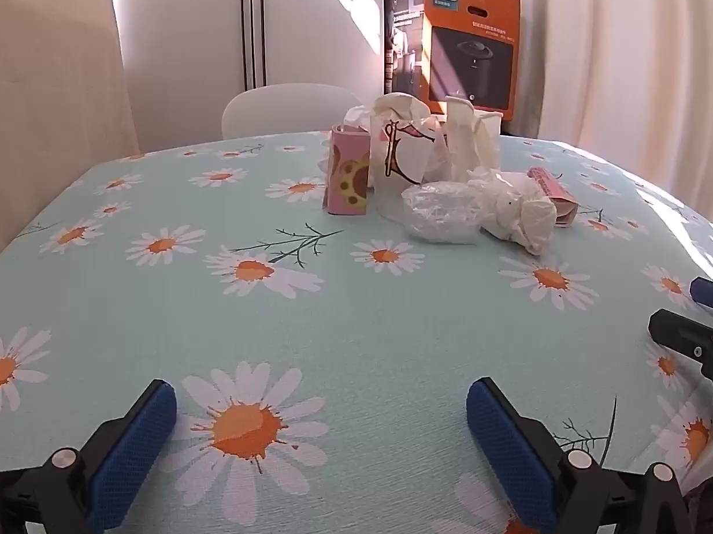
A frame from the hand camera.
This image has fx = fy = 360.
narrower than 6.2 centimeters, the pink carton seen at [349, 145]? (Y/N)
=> Y
